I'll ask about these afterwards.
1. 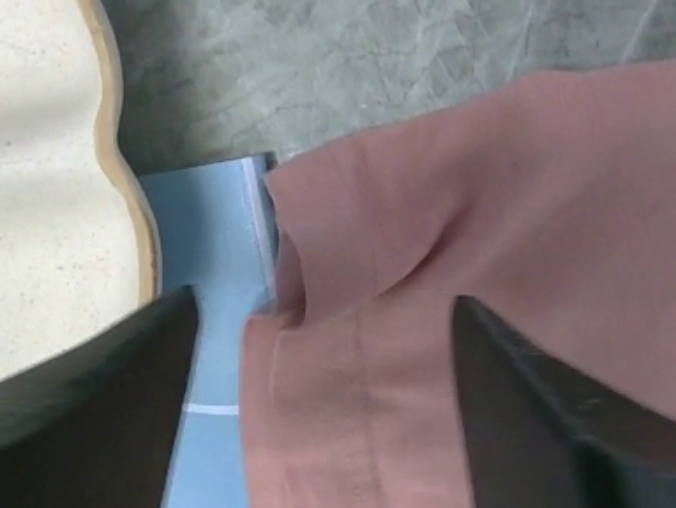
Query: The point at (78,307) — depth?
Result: Roughly 20.5 centimetres.
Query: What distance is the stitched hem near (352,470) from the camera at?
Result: Roughly 20.7 centimetres.
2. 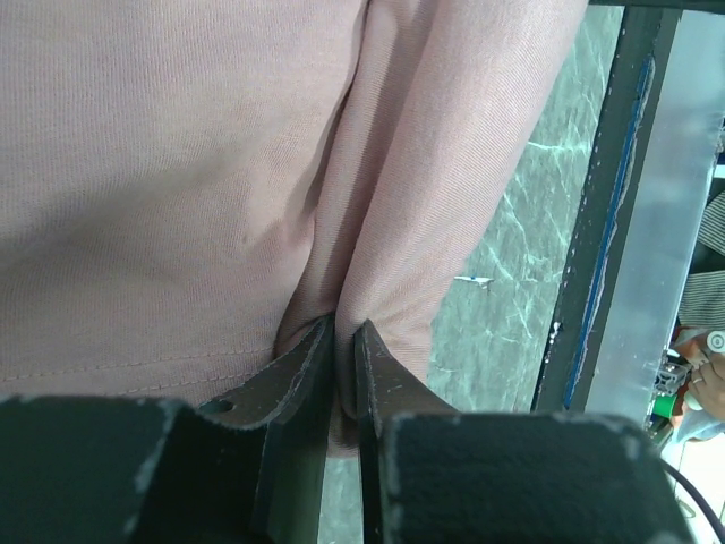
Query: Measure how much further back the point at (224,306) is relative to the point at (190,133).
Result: Roughly 2.3 centimetres.
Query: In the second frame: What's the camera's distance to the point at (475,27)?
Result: Roughly 12.3 centimetres.
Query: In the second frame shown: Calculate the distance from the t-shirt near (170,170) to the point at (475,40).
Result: Roughly 8.9 centimetres.
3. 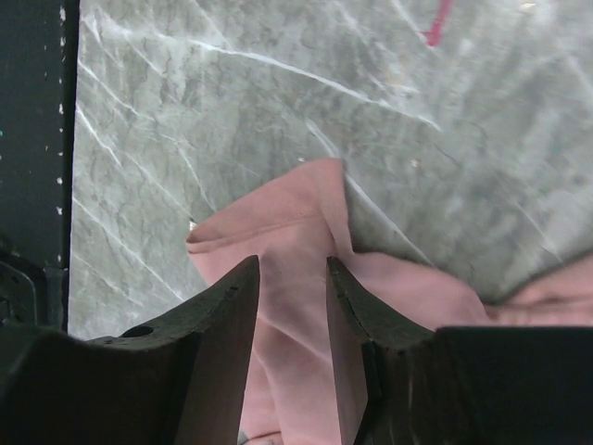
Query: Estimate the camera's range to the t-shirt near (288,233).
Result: Roughly 15.6 centimetres.
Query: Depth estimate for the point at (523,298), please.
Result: Roughly 14.6 centimetres.
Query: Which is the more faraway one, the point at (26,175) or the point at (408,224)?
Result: The point at (26,175).
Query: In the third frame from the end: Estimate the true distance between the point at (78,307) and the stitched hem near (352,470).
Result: Roughly 9.4 centimetres.
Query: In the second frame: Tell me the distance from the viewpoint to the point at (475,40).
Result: Roughly 12.3 centimetres.
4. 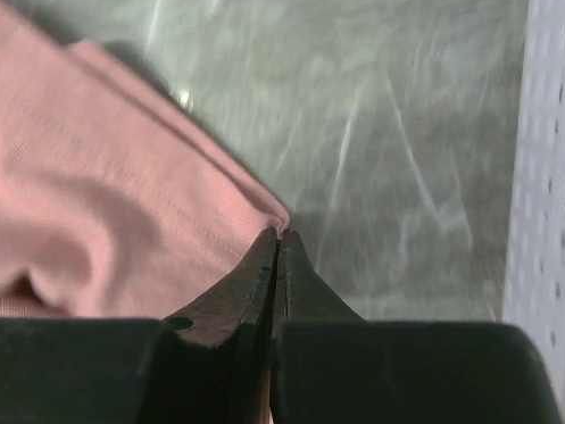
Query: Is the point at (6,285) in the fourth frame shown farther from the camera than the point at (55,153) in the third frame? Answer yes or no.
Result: No.
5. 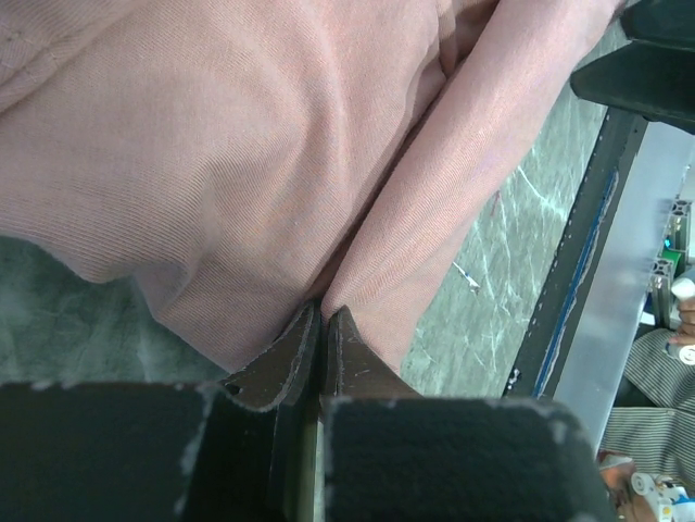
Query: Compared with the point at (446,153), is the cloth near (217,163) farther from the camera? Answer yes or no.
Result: No.
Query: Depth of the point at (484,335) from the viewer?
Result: Roughly 28.2 centimetres.
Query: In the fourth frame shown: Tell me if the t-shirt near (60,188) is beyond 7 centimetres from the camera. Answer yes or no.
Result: Yes.
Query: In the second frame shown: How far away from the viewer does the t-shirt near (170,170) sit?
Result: Roughly 10.8 centimetres.
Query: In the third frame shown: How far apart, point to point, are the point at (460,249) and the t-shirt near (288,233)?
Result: Roughly 7.2 centimetres.
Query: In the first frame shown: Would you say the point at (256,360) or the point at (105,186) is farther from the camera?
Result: The point at (256,360).
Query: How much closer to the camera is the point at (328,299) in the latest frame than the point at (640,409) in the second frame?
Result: 53.2 centimetres.
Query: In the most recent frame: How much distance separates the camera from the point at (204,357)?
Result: Roughly 13.2 centimetres.
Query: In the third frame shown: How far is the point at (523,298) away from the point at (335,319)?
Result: Roughly 8.8 centimetres.
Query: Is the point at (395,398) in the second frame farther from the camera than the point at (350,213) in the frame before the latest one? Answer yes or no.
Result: No.
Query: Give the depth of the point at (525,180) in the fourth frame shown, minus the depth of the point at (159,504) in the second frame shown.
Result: 10.7 centimetres.
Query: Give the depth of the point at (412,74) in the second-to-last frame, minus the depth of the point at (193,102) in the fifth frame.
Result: 3.4 centimetres.
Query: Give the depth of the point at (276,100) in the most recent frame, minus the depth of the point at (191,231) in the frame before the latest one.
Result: -3.0 centimetres.
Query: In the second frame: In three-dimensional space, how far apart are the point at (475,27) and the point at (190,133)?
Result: Roughly 8.2 centimetres.
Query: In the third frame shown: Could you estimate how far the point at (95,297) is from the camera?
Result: Roughly 23.4 centimetres.
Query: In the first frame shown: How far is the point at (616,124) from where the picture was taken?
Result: Roughly 17.3 centimetres.
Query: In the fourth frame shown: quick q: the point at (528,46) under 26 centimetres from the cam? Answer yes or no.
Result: Yes.
